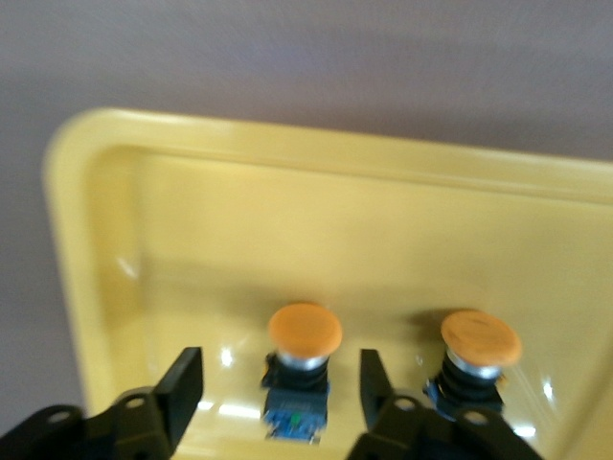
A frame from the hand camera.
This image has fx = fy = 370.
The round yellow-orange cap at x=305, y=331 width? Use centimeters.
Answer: 3.9cm.
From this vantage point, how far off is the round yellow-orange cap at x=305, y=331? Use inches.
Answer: 7.7in.
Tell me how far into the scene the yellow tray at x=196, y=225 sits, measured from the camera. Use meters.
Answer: 0.199m.
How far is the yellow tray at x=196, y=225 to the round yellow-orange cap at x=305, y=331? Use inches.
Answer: 3.2in.
